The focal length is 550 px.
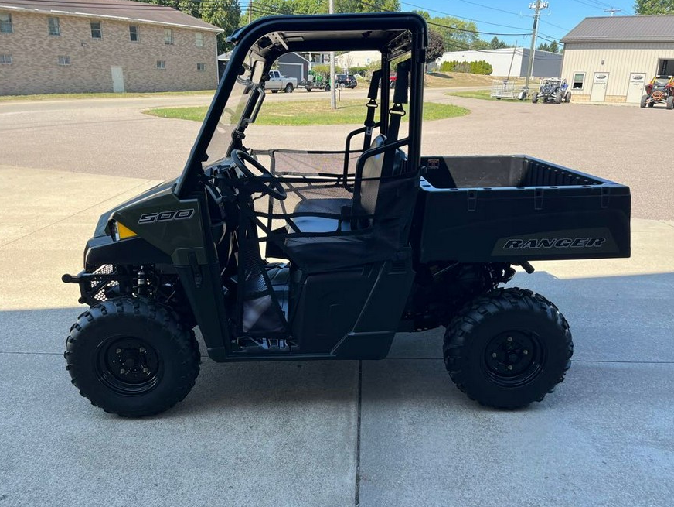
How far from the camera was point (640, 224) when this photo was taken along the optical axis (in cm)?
700

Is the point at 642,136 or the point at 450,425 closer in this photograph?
the point at 450,425

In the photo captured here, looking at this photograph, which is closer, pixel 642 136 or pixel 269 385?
pixel 269 385

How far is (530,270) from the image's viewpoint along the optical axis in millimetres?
3485

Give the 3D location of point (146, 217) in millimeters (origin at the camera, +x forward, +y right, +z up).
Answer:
(2750, -943, 180)

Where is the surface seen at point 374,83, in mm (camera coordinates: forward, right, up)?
(3718, 252, 1136)

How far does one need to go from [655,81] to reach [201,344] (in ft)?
111

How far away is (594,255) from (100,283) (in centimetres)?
278

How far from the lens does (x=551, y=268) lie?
18.4 feet

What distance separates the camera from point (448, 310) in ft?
11.2

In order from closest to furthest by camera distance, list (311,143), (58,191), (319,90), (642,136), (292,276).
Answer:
(292,276) → (58,191) → (311,143) → (642,136) → (319,90)

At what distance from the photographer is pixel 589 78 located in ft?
121

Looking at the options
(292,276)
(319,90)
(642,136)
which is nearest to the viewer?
(292,276)

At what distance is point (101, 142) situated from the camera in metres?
13.9

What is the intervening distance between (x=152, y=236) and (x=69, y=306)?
7.56 feet

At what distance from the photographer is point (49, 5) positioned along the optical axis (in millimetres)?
35590

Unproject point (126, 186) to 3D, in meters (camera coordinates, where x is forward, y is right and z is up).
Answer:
(9.01, -3.42, 1.09)

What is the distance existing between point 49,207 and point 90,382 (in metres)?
5.51

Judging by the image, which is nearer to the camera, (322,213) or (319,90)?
(322,213)

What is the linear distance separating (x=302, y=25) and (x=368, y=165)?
1.01m

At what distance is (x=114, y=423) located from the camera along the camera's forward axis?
120 inches

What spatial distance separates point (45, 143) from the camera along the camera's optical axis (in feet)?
44.6

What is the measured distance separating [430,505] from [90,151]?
12.3 m
